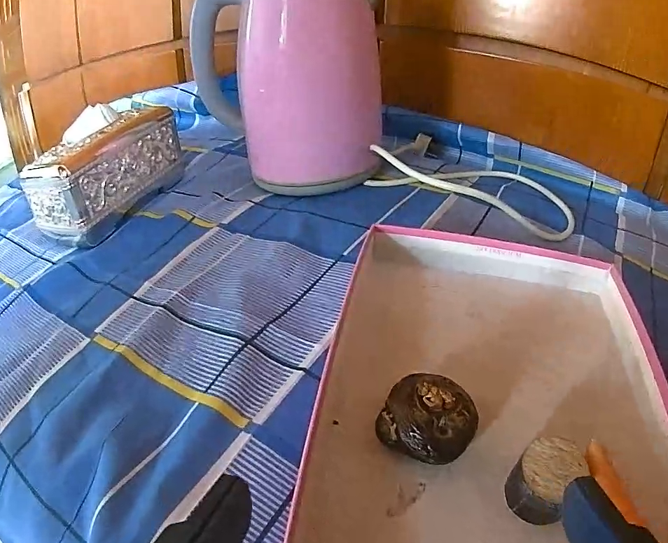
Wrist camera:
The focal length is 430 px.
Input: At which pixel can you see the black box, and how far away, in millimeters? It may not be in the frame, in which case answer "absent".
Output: absent
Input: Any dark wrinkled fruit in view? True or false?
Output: true
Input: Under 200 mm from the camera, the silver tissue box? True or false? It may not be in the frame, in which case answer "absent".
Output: false
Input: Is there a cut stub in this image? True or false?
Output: true
